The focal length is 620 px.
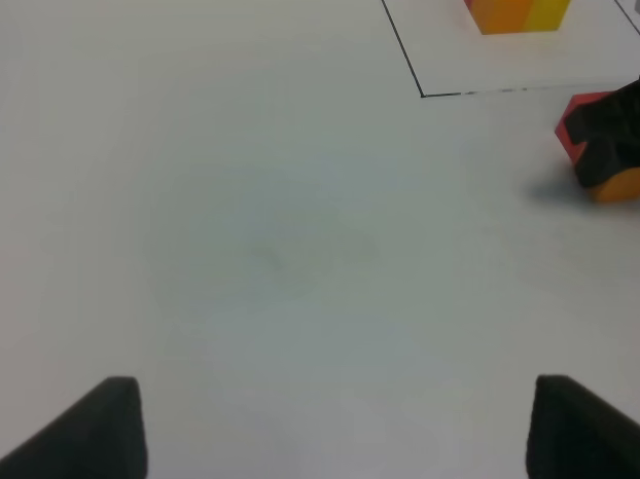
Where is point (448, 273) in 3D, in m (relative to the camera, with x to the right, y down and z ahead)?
(0.089, 0.024, 0.432)

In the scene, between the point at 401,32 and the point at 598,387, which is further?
the point at 401,32

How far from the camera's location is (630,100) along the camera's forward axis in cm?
41.0

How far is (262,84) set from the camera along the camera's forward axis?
0.541 metres

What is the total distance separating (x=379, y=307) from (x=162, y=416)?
15.1cm

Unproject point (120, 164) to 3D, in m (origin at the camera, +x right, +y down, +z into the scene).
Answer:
(-0.150, -0.056, 0.476)

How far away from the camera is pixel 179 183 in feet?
1.537

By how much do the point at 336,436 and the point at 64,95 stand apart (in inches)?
14.05

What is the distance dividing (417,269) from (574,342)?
0.111 meters

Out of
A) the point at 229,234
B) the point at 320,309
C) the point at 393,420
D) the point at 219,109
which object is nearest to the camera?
the point at 393,420

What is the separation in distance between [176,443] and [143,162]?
0.221m

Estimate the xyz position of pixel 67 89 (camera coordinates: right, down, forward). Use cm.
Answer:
(-20.8, -12.3, 52.3)

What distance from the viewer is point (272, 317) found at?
0.403m

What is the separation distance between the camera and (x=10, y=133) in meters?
0.489

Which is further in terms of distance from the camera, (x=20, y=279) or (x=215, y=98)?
(x=215, y=98)

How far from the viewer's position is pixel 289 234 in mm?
445

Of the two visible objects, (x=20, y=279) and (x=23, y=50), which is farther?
(x=23, y=50)

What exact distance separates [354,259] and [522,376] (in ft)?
0.435

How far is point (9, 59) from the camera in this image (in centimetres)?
54.2

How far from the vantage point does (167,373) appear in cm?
37.6

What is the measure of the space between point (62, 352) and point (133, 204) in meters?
0.121

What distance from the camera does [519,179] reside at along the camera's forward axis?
1.605 feet

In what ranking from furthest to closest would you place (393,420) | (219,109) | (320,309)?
(219,109) → (320,309) → (393,420)
